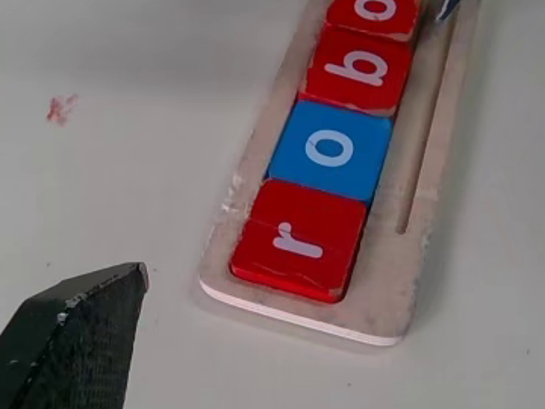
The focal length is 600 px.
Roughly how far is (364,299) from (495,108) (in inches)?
3.34

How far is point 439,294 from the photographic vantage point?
0.530 feet

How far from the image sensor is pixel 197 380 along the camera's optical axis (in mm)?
149

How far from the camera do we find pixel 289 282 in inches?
6.04

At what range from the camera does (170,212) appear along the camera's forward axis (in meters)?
0.174

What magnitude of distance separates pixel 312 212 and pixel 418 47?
7.9 centimetres

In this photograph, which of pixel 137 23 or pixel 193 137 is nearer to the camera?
pixel 193 137

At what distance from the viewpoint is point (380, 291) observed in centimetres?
15.6

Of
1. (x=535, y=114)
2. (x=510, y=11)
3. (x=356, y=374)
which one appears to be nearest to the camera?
(x=356, y=374)

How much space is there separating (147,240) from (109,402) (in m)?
0.089

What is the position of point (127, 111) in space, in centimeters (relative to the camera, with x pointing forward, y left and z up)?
(19.4, 4.6, 2.9)

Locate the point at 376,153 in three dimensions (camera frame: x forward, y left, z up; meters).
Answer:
(0.175, -0.030, 0.015)

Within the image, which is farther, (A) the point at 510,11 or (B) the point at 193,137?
(A) the point at 510,11

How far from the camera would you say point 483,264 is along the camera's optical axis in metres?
0.166

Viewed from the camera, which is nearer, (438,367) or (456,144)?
(438,367)

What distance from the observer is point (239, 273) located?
156 mm

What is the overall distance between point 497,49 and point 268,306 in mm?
126

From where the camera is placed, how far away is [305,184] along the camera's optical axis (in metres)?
0.168

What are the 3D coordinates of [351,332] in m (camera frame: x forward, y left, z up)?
(0.151, -0.020, -0.033)

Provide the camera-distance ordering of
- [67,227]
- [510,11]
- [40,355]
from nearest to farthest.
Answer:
1. [40,355]
2. [67,227]
3. [510,11]

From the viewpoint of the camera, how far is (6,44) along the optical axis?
20.9 centimetres

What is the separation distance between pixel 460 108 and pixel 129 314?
0.461ft

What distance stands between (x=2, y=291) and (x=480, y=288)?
0.129m
